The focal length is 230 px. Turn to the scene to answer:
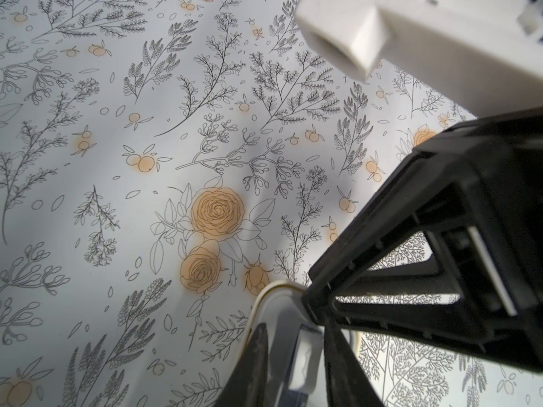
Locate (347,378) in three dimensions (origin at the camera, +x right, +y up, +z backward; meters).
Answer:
(0.022, -0.047, -0.064)

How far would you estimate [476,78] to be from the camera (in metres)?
0.064

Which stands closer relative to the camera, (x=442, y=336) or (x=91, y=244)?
(x=442, y=336)

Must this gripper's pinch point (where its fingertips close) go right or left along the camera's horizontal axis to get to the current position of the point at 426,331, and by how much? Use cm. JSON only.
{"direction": "right", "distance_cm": 4.8}

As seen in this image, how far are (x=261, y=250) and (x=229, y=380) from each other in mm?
107

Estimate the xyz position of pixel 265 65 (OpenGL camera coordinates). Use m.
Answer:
(-0.005, 0.133, -0.237)

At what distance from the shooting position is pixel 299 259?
17.4 centimetres

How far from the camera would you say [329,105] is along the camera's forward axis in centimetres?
22.8

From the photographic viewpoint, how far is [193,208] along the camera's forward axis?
0.589 ft

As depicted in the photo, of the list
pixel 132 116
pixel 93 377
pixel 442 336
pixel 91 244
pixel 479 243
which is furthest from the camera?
pixel 132 116

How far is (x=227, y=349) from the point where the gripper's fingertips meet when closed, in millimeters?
77

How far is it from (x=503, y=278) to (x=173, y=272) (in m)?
0.169

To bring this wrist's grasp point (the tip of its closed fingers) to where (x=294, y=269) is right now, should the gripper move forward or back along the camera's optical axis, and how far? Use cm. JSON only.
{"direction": "forward", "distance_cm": 7.6}

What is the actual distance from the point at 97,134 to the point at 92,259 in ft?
0.303

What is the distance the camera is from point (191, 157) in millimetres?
194

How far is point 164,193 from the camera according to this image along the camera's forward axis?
0.595 feet

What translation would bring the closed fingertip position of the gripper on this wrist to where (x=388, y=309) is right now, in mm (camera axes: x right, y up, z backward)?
(39, 9, 5)

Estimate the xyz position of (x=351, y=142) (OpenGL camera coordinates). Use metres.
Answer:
(0.079, 0.055, -0.215)

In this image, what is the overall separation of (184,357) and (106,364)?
0.043 metres

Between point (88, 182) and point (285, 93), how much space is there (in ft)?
0.584

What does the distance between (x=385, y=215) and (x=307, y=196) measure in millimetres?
116

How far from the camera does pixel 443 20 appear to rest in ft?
0.193

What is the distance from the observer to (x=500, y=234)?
55 mm

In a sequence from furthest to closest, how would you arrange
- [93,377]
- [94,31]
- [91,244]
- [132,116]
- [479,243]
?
[94,31], [132,116], [91,244], [93,377], [479,243]

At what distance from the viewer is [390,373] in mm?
153

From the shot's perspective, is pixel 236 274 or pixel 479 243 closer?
pixel 479 243

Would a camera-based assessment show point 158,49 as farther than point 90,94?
Yes
